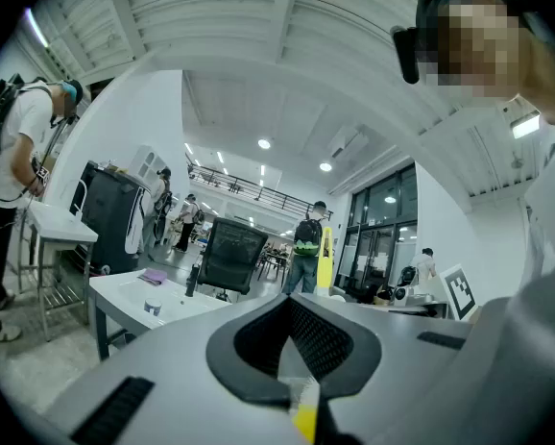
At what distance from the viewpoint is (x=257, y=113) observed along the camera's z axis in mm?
4059

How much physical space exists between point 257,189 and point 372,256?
16.599 feet

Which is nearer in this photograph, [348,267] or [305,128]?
[305,128]

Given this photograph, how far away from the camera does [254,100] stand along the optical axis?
3599 mm

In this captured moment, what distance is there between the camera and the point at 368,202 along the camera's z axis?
4801 millimetres

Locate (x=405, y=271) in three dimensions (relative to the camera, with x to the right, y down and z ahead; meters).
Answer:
(1.660, 0.638, 1.435)

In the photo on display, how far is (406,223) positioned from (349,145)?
2.993 meters

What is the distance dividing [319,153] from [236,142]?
335.3 centimetres

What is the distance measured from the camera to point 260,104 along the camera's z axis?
370.5 cm

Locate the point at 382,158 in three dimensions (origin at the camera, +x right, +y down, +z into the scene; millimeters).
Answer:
(3206, -1999, 3612)

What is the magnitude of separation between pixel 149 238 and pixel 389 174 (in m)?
6.626

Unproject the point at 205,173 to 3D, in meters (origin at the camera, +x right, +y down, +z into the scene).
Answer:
(-3.116, -2.130, 5.802)

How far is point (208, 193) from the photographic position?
5.571 metres

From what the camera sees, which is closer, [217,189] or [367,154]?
[367,154]

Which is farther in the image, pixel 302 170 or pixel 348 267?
pixel 302 170

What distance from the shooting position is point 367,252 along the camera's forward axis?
4152 millimetres

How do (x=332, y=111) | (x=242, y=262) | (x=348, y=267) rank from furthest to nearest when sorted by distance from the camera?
(x=348, y=267) → (x=332, y=111) → (x=242, y=262)

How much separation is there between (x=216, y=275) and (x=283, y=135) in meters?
5.089

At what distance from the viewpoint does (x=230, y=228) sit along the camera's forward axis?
1143 mm

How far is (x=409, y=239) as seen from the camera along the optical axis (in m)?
2.840

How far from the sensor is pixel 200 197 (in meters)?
5.636

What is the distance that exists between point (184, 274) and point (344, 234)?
5.499m

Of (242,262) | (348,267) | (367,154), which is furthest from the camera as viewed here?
(348,267)
